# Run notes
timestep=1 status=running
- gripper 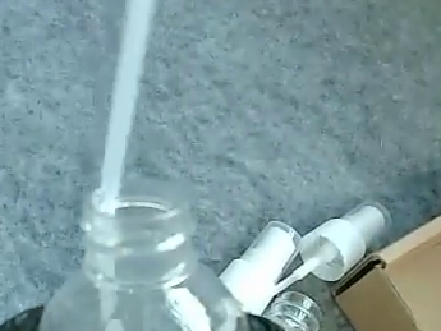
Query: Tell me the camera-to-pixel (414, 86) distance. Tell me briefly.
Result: Approximately 334 millimeters.
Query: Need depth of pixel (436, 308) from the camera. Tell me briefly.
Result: The depth is 260 millimeters.
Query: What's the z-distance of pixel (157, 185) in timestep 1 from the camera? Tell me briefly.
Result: 261 millimeters from the camera.
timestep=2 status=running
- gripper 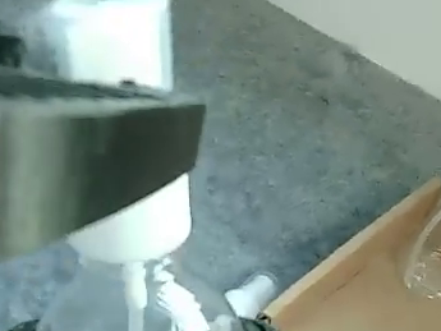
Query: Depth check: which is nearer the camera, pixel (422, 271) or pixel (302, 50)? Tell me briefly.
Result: Pixel (422, 271).
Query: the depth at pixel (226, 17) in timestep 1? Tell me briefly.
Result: Roughly 328 millimeters.
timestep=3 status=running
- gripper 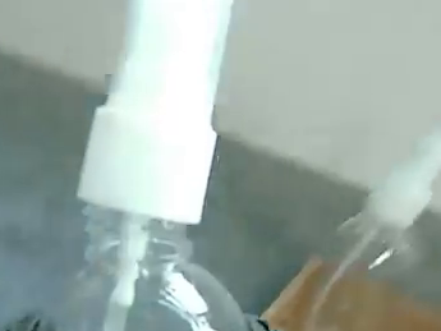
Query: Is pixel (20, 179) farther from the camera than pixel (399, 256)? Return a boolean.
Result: true
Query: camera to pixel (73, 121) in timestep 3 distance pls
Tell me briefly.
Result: Approximately 502 millimeters.
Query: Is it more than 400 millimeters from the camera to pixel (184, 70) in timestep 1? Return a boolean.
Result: false
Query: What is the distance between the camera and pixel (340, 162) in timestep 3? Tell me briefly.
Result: About 470 millimeters from the camera.
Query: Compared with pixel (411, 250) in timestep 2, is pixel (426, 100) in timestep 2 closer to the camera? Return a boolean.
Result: false
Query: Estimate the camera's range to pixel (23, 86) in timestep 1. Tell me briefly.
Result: 272 millimeters, roughly.
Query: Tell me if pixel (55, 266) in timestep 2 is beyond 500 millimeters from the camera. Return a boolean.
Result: false
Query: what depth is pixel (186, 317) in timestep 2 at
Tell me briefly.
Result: The depth is 104 millimeters.
